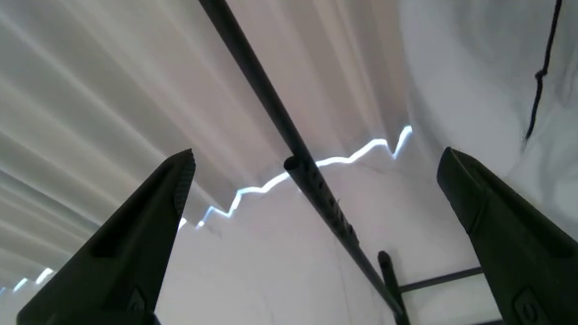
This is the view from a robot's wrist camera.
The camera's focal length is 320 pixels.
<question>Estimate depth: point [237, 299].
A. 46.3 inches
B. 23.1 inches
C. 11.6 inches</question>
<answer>A. 46.3 inches</answer>
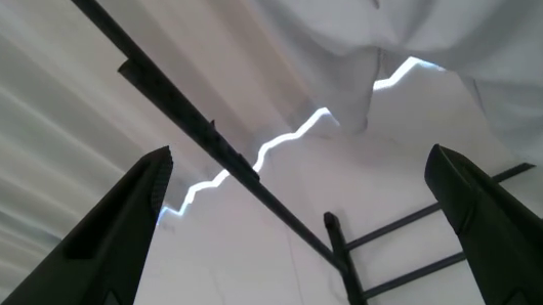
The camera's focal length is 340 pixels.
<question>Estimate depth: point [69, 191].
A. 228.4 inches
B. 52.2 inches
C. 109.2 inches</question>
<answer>B. 52.2 inches</answer>
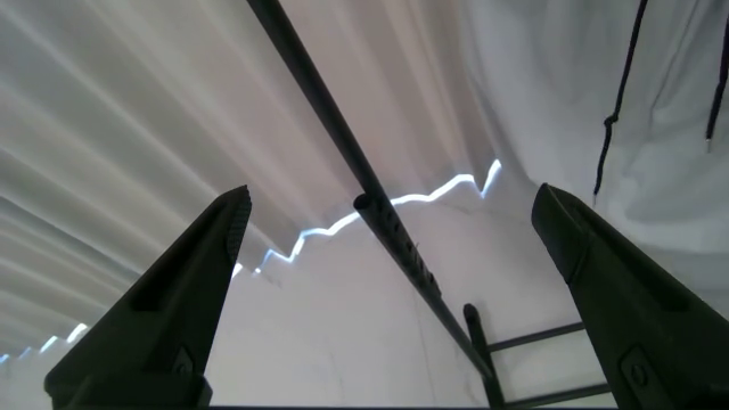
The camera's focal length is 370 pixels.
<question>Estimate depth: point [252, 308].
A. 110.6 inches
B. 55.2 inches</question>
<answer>B. 55.2 inches</answer>
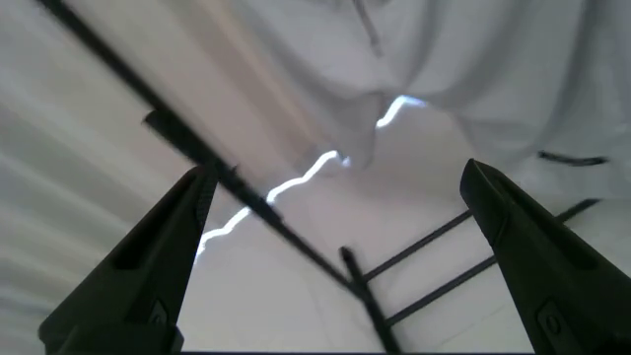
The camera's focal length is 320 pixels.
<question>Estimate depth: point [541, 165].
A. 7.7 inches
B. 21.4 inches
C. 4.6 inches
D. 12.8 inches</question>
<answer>B. 21.4 inches</answer>
